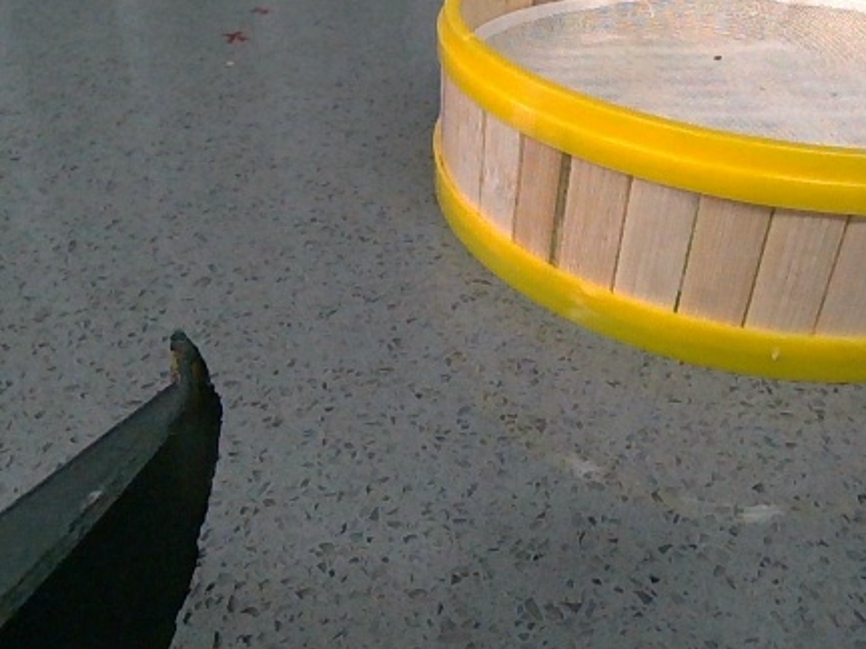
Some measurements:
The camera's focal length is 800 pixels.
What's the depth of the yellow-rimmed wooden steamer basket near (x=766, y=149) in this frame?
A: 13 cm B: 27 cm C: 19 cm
C
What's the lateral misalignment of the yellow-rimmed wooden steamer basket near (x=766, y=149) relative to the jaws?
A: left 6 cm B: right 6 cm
B
